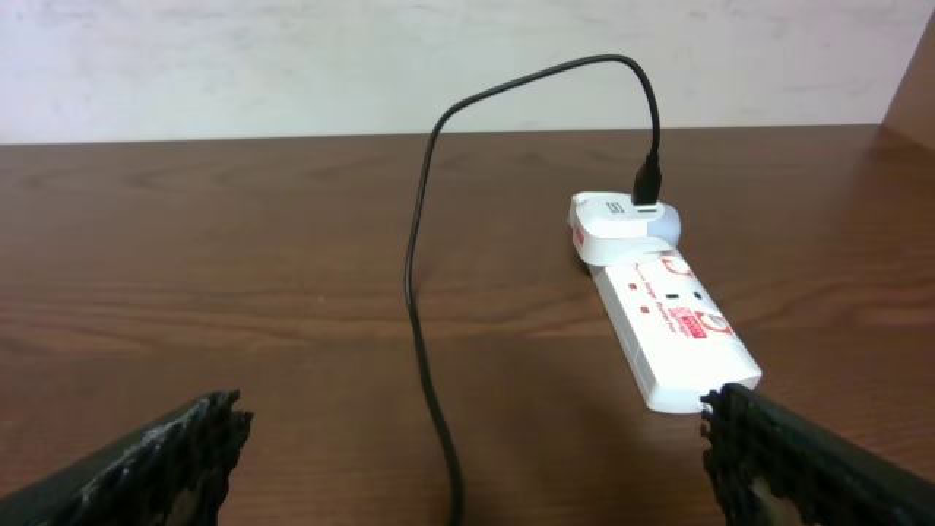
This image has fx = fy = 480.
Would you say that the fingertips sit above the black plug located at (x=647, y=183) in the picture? nope
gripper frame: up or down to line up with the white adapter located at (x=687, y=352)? down
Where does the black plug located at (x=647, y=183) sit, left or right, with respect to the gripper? right
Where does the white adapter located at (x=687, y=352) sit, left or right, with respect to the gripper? right
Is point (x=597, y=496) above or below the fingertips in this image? below
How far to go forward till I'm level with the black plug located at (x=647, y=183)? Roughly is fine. ~9 in
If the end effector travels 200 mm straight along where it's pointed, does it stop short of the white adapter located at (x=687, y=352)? nope
